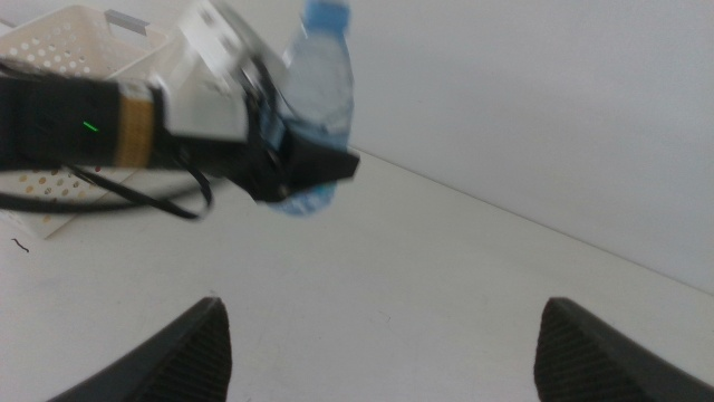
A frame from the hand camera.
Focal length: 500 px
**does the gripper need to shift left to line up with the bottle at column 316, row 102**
Yes

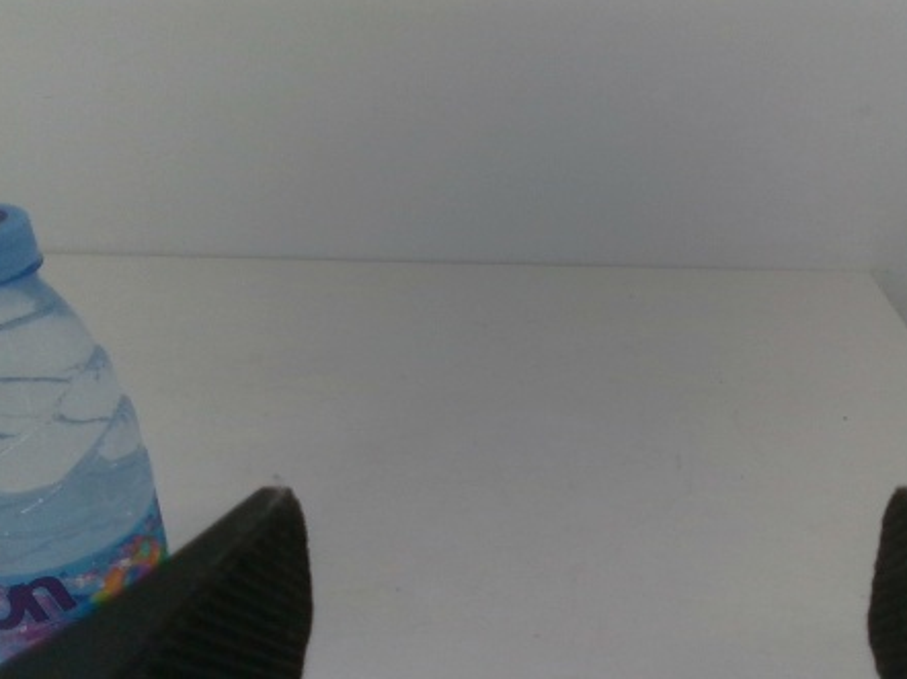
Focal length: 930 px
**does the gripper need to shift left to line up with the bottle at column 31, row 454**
Yes

